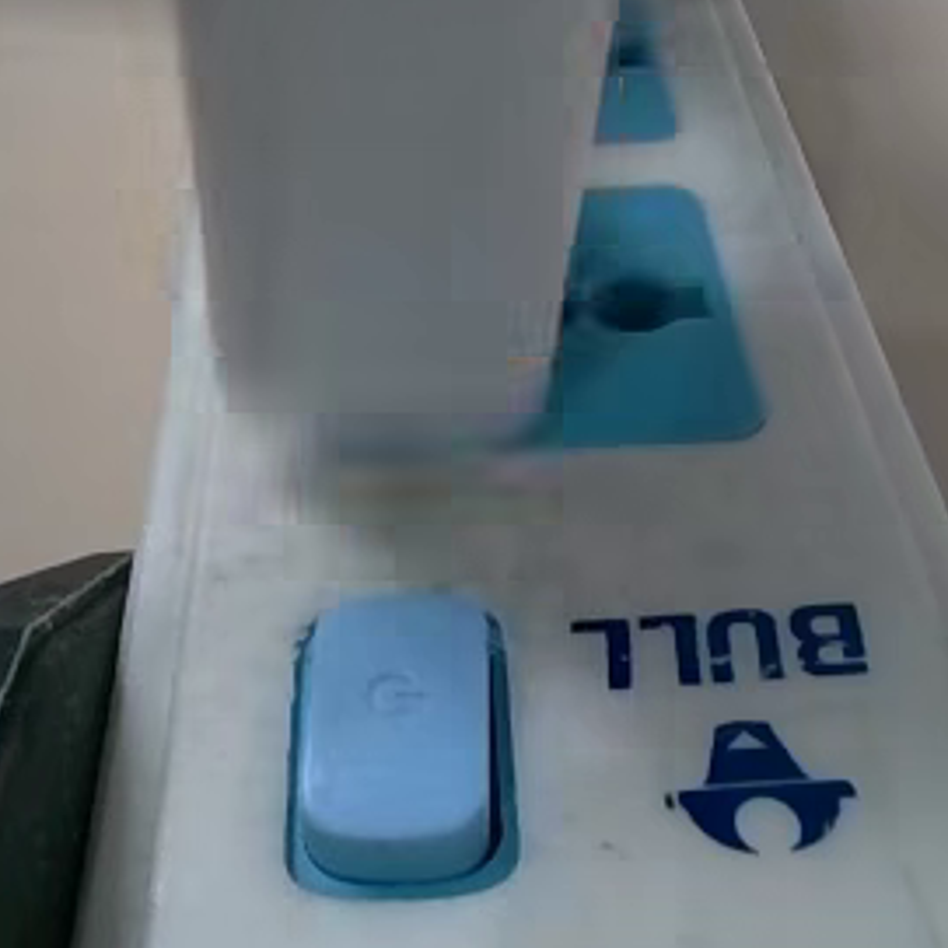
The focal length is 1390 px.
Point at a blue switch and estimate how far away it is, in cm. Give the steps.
Pixel: (393, 697)
Edge pixels: (299, 738), (491, 738)
Apparent span = 491 - 299 = 192 px
Actual span ~ 1.1 cm
Distance = focal length * actual span / apparent span = 1390 * 1.1 / 192 = 8.0 cm
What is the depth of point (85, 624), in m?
0.082
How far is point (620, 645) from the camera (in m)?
0.083
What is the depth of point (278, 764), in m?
0.078
